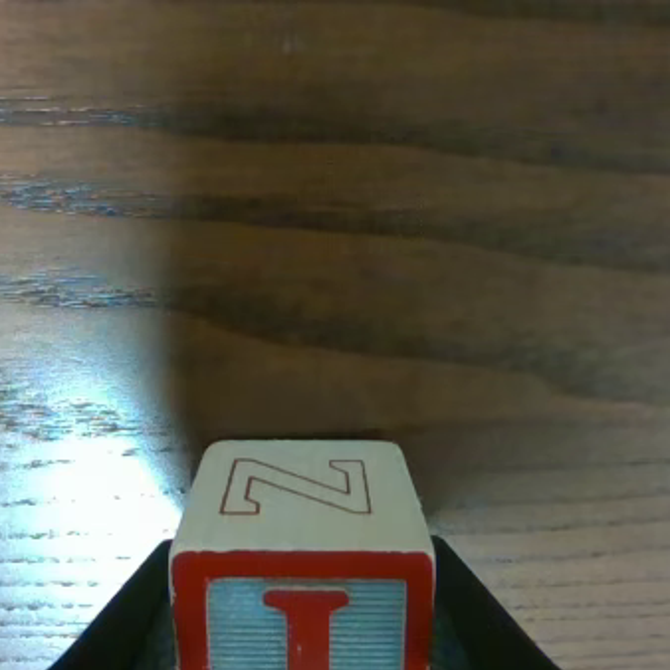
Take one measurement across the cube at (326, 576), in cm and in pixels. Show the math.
Real span ≈ 3.0 cm
Edge pixels: (171, 576), (433, 576)
Span in the image = 433 - 171 = 262 px
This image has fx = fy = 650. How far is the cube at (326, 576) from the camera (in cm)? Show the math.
Depth = focal length * real span / span in the image = 650 * 3.0 / 262 = 7.4 cm
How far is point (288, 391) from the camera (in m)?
0.099
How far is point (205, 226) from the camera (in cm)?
9.2
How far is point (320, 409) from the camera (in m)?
0.100
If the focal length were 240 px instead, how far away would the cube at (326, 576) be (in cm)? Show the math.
Depth = focal length * real span / span in the image = 240 * 3.0 / 262 = 2.7 cm
